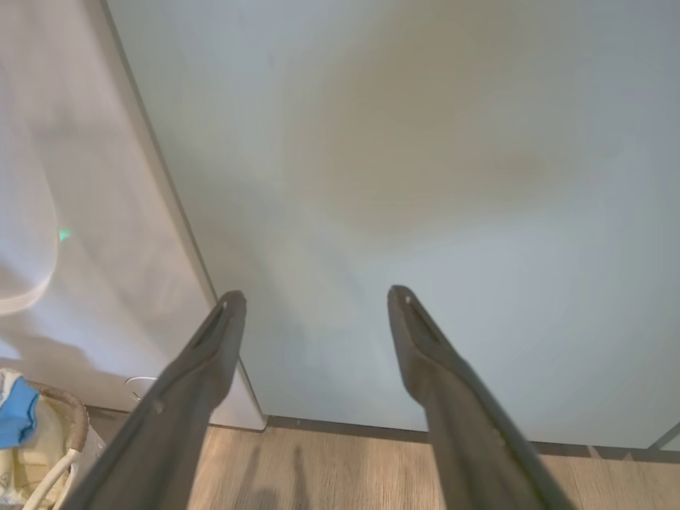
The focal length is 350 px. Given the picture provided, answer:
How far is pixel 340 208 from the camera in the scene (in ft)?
0.655

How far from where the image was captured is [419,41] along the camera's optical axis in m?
0.145

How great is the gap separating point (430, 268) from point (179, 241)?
0.162 metres

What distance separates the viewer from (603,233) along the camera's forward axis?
0.206 m

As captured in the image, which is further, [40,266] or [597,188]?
[40,266]

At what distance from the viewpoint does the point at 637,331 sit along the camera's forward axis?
262 millimetres

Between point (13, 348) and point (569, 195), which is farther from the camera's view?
point (13, 348)

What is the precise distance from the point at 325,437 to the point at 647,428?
0.358 metres

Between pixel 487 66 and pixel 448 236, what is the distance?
0.303ft

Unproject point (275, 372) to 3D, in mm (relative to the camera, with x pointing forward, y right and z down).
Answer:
(320, -60, 109)

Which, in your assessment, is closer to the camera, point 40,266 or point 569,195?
point 569,195

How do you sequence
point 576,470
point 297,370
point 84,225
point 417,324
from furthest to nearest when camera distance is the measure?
point 576,470 > point 297,370 > point 84,225 > point 417,324

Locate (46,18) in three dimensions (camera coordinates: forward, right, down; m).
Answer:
(0.137, -0.129, -0.104)

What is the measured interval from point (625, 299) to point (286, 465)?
0.399 meters

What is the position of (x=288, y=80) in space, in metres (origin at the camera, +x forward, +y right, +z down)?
(0.155, -0.023, -0.079)

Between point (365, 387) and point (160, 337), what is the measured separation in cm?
19.1

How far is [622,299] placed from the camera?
240 millimetres

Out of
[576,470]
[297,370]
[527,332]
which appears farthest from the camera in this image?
[576,470]

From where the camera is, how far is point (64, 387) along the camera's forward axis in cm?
37.0

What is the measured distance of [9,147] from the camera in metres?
0.181

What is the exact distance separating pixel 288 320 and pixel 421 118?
173 millimetres

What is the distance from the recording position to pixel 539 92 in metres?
0.157

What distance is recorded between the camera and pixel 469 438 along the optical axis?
2.56 inches
